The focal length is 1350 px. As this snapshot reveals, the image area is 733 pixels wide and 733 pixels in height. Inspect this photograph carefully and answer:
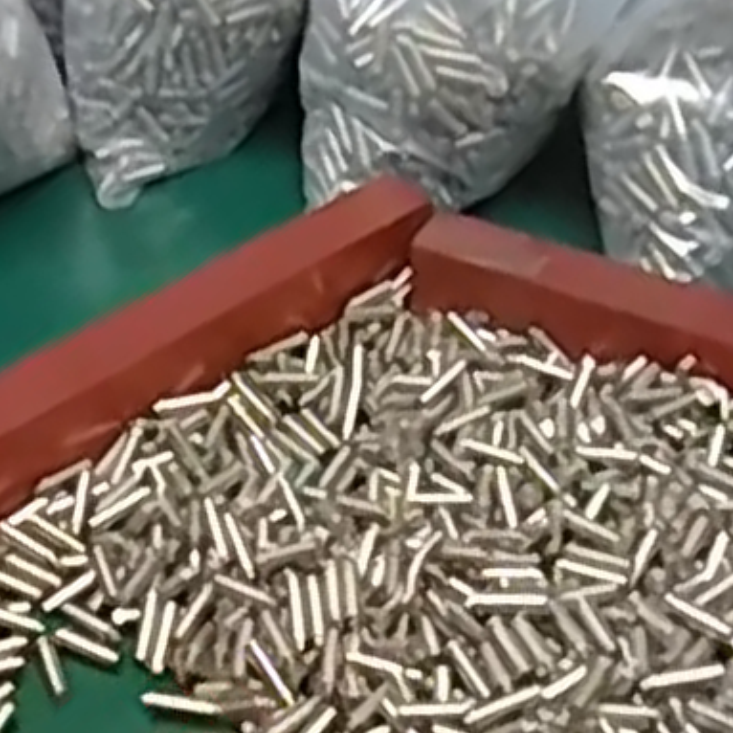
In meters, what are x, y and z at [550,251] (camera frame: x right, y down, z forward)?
(0.066, -0.041, 0.485)

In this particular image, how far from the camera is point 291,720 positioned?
376 mm

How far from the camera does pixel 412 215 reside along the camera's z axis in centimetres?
50.8

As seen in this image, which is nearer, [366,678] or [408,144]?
[366,678]

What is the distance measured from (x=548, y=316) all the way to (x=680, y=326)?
0.150ft

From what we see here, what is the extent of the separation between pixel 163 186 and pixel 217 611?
245mm

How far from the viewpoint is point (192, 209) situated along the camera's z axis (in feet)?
1.945

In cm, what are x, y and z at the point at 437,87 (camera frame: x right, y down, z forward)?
(2.7, -10.8, 51.5)

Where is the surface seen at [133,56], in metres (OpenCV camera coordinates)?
(-0.098, -0.130, 0.561)

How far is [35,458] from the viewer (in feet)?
1.457

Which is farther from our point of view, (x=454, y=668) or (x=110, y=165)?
(x=110, y=165)

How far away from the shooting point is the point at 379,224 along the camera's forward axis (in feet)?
1.657

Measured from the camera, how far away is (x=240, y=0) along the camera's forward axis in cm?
54.7

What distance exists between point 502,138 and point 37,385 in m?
0.212

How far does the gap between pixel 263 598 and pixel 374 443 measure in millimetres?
74

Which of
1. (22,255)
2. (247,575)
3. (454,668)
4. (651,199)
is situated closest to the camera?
(454,668)

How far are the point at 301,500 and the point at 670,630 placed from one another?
127 millimetres

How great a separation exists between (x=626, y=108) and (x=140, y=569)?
24.7 cm

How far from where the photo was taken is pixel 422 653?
0.369 meters

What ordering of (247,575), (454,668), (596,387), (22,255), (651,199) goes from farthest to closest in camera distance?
(22,255)
(651,199)
(596,387)
(247,575)
(454,668)

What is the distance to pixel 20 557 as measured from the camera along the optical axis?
423mm

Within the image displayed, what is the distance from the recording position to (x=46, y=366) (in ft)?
1.431
